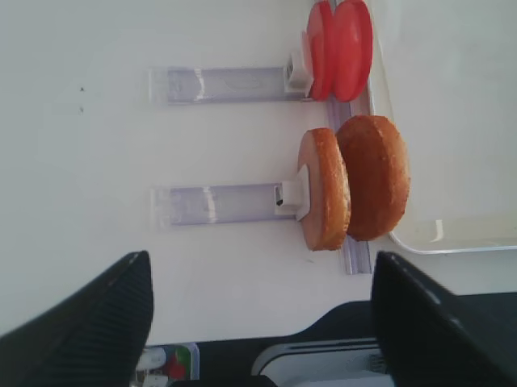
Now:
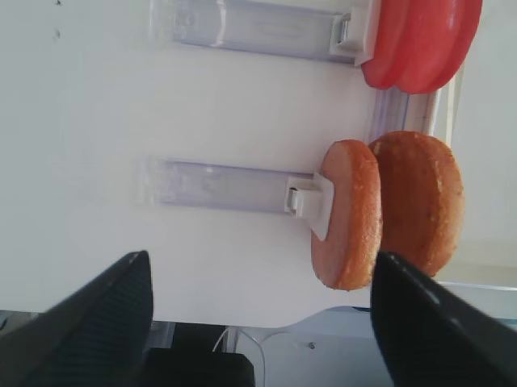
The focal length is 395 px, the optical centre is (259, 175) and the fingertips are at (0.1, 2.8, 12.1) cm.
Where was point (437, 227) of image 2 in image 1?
[388, 162]
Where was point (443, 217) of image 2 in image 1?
[390, 153]
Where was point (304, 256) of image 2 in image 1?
[300, 253]
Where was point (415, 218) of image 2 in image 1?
[372, 168]
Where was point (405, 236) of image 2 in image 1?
[371, 186]
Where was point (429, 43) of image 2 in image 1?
[347, 58]
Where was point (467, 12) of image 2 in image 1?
[363, 27]
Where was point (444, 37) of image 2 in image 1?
[355, 48]
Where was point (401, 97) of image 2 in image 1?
[346, 112]
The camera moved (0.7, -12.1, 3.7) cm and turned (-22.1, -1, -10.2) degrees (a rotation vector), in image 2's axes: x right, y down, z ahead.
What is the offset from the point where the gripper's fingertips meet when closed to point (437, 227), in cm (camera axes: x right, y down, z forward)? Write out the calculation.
Same point in image 1: (388, 162)
Lens distortion: small
Without the rotation = (388, 162) rotated by (22.1, 1, 10.2) degrees = (421, 27)
Disparity in y = 27 - 227 = -200 px
Pixels from centre = 27 - 175 = -148 px
Depth = (focal length · move down - pixels from centre · move ahead) / disparity = (395 · (-12.1) - (-148) · 3.7) / (-200) = (-4779.5 - (-547.6)) / (-200) = -4231.9 / (-200) = 21.2 cm
Right of the camera = (x - centre x) · depth / focal length = (437 - 259) · 21.2 / 395 = 9.6 cm
Down from the camera = (y - centre y) · depth / focal length = (227 - 175) · 21.2 / 395 = 2.8 cm
Offset = (right, down, depth) - fingertips = (9.6, 2.8, 21.2) - (0.1, 2.8, 12.1) = (9.5, 0.0, 9.1) cm
Between the fingers? no
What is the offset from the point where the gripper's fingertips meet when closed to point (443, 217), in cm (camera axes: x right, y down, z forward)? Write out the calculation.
Same point in image 1: (390, 153)
Lens distortion: small
Without the rotation = (390, 153) rotated by (22.1, 1, 10.2) degrees = (427, 17)
Disparity in y = 17 - 217 = -200 px
Pixels from centre = 17 - 175 = -158 px
Depth = (focal length · move down - pixels from centre · move ahead) / disparity = (395 · (-12.1) - (-158) · 3.7) / (-200) = (-4779.5 - (-584.6)) / (-200) = -4194.9 / (-200) = 21.0 cm
Right of the camera = (x - centre x) · depth / focal length = (443 - 259) · 21.0 / 395 = 9.8 cm
Down from the camera = (y - centre y) · depth / focal length = (217 - 175) · 21.0 / 395 = 2.2 cm
Offset = (right, down, depth) - fingertips = (9.8, 2.2, 21.0) - (0.1, 2.8, 12.1) = (9.7, -0.6, 8.9) cm
Between the fingers? no
